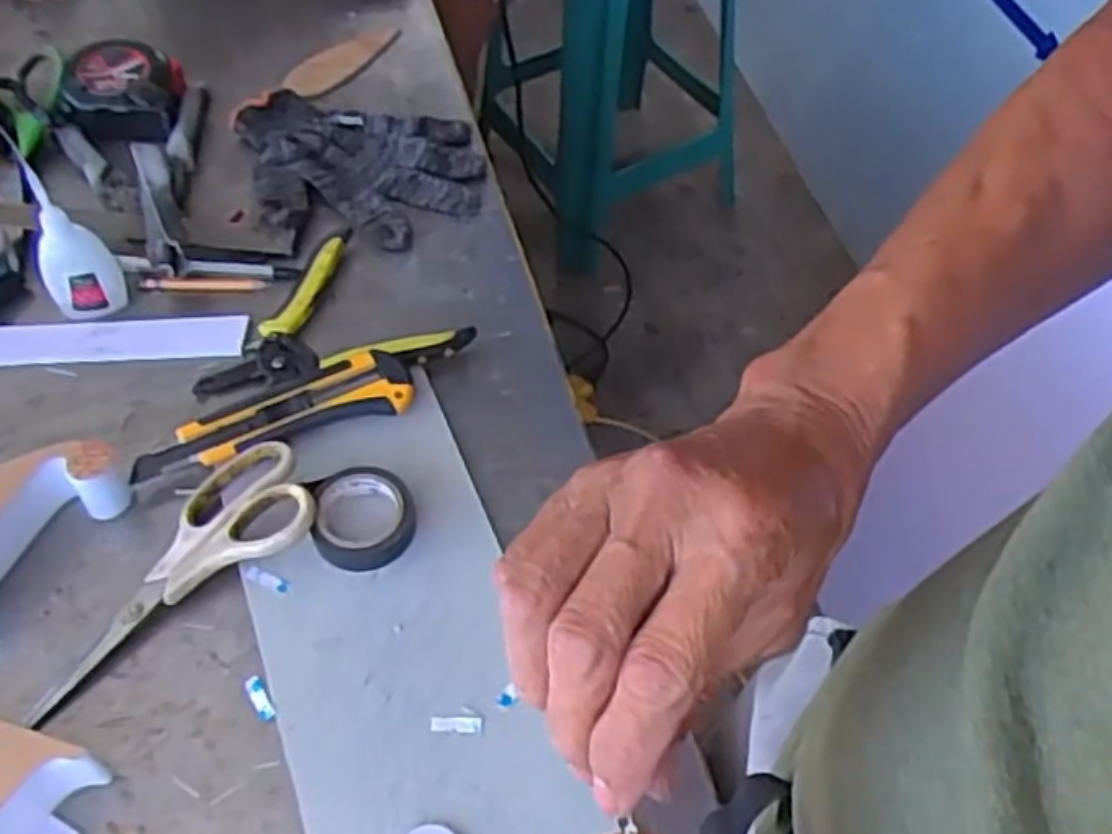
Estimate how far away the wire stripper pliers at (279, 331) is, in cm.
64.4
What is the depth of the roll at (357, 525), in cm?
56.2
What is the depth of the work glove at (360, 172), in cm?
73.9
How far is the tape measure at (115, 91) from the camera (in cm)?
77.0
